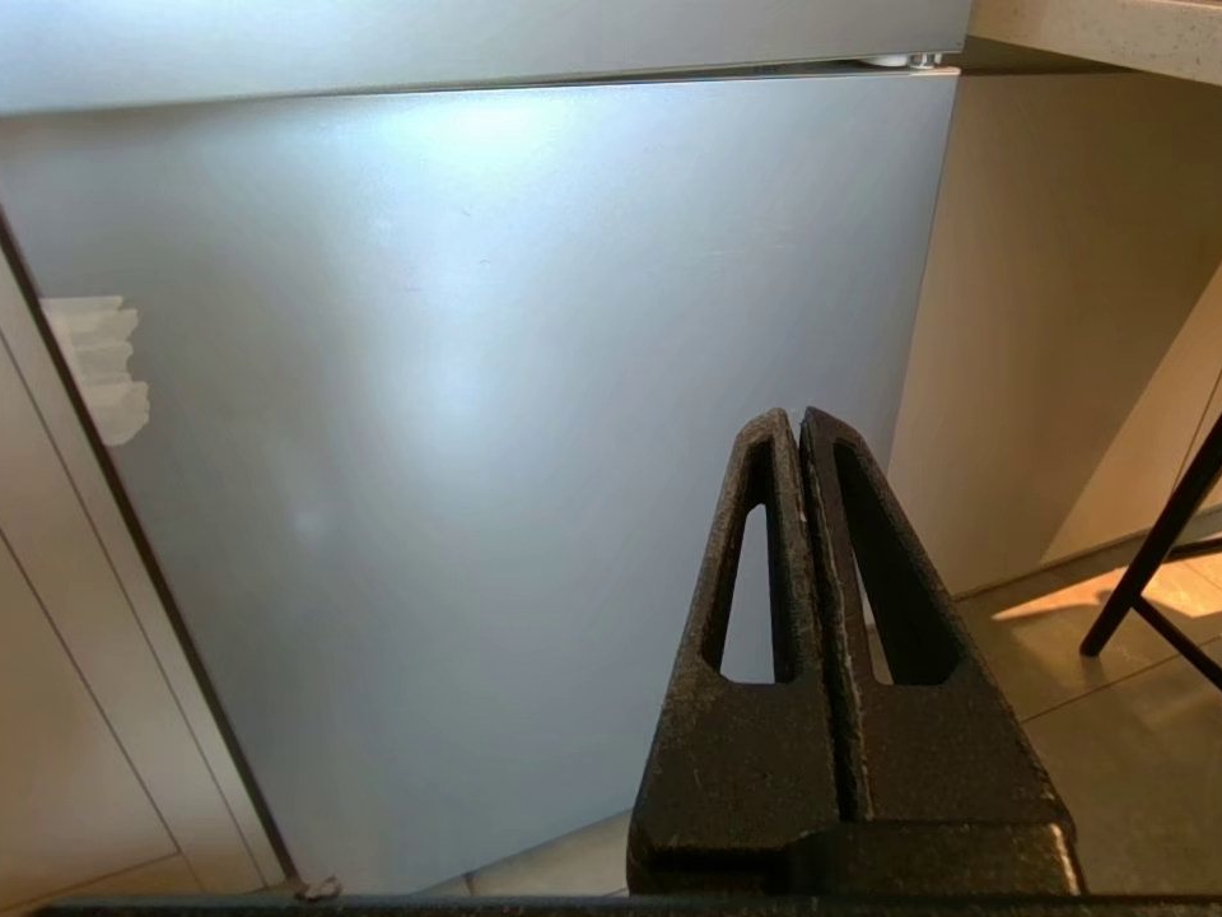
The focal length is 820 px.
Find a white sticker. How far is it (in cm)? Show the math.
Location: (93, 322)
Endpoints: (82, 297), (141, 427)
Apparent size = √((141 − 82)² + (427 − 297)²) = 143 px
True size ≈ 8.3 cm
Depth = focal length × true size ÷ apparent size = 820 × 8.3 ÷ 143 = 47.6 cm
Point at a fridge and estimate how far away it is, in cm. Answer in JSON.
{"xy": [495, 237], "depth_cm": 54.6}
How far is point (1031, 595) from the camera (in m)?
1.306
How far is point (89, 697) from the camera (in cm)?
67.1
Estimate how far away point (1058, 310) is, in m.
0.964
